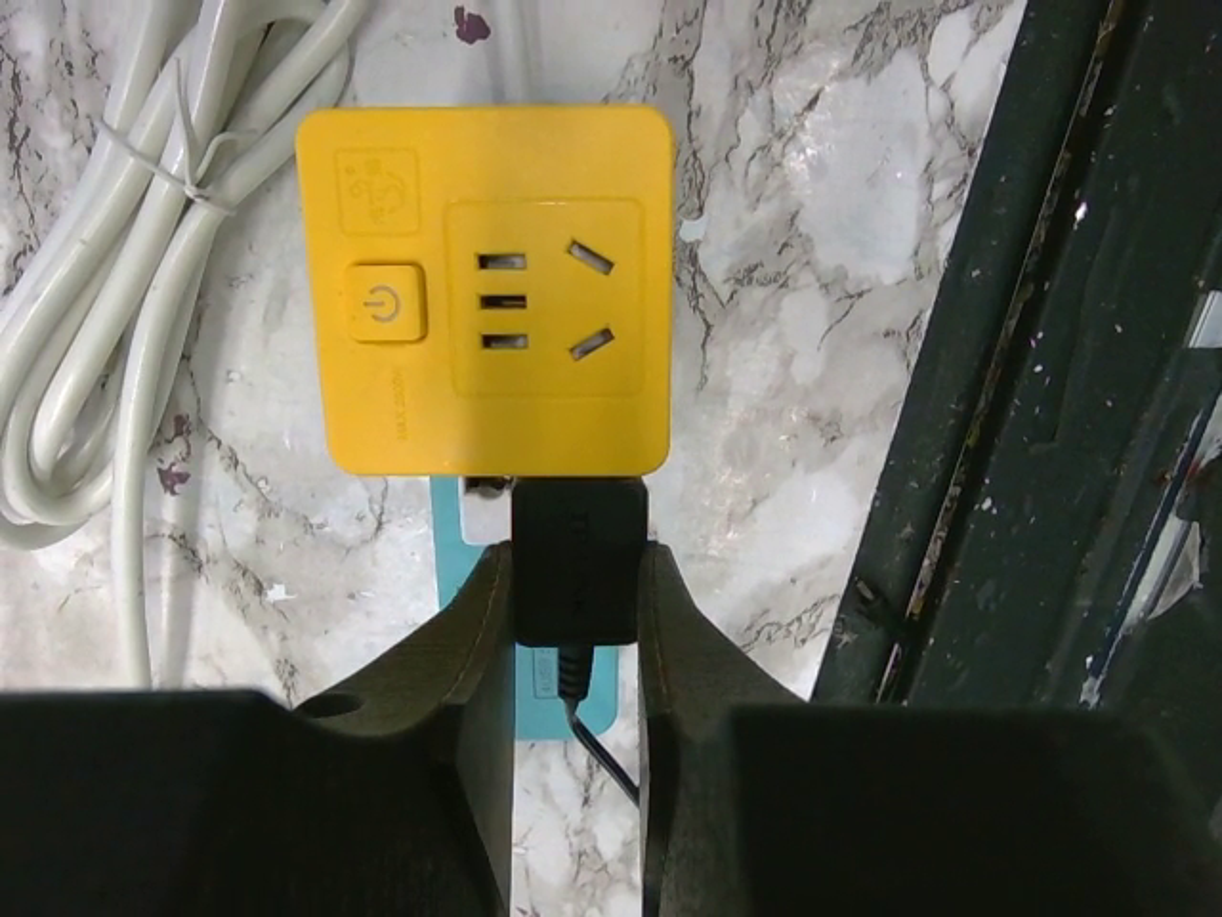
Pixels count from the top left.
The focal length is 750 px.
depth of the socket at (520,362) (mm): 122
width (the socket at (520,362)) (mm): 57
